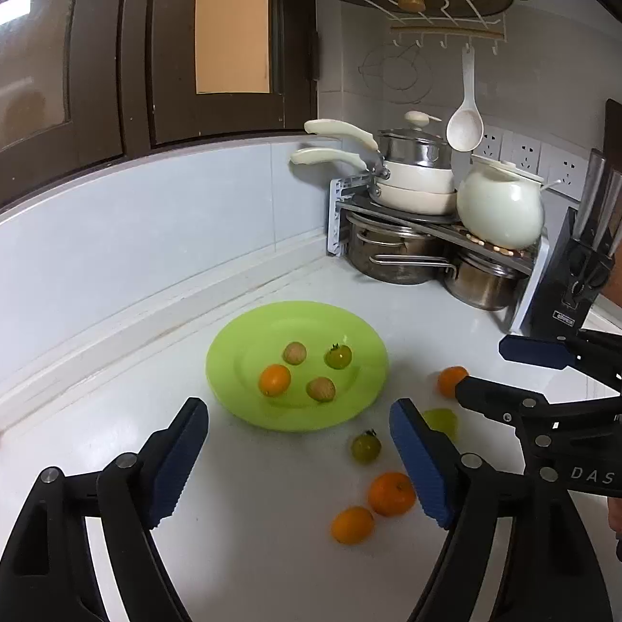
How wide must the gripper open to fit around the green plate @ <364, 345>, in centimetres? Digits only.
22.1
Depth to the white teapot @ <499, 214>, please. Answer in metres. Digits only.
0.329
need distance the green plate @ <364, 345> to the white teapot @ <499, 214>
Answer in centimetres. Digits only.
27.9
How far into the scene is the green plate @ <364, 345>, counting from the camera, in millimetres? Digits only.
376
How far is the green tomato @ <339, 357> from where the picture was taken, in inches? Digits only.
13.5
